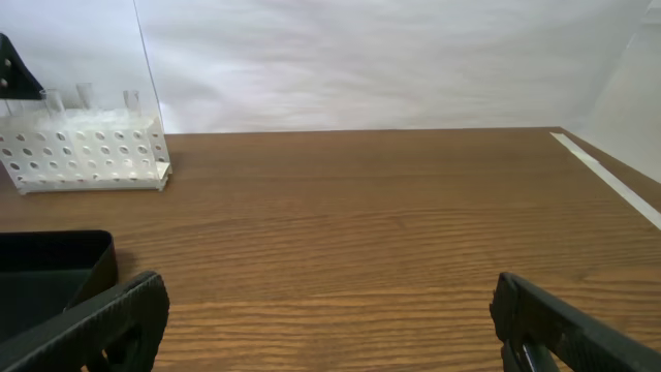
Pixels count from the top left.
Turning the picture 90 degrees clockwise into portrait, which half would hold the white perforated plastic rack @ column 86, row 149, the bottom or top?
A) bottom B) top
B) top

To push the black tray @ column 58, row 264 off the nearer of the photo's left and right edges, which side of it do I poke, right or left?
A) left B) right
B) right

